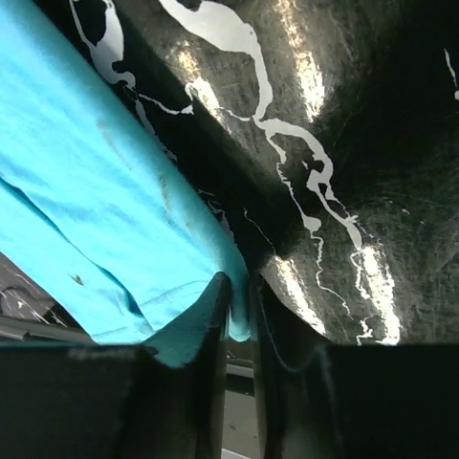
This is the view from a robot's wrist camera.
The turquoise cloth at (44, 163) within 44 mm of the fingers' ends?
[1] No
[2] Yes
[1] No
